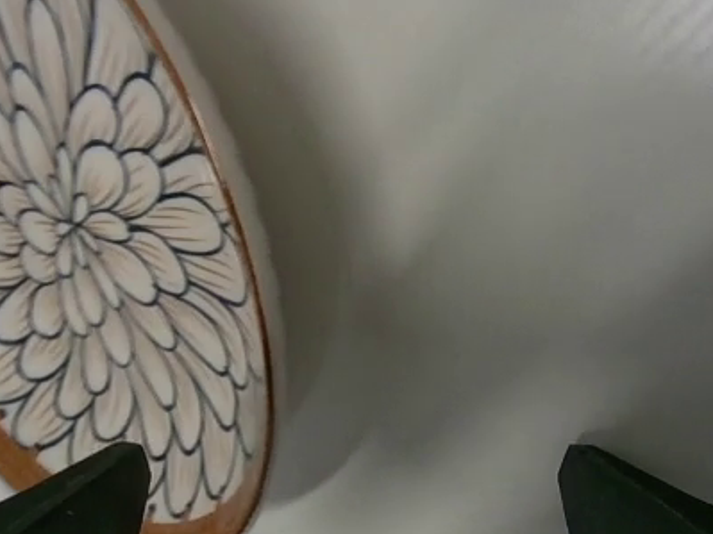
Query: What is the projected distance from the fingertips to the plate at pixel <56, 247> along the approach direction?
Result: ~92 mm
Query: Horizontal alignment with the plate at pixel <56, 247> requires moving which way, left or right?
Result: left
